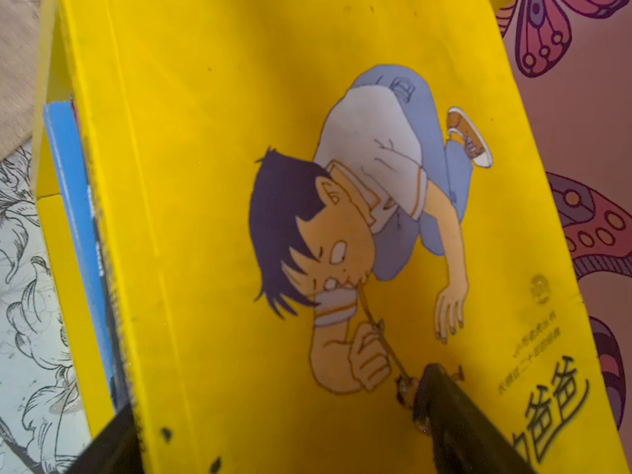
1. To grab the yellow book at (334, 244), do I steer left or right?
right
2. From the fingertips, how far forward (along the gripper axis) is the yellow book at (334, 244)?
0.015 m in the pointing direction.
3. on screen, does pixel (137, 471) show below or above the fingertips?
Pixel (137, 471) appears below the fingertips in the picture.
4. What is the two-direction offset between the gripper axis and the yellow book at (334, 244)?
Move the gripper 0.010 m to the right and 0.033 m up.
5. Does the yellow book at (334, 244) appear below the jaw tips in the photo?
No.
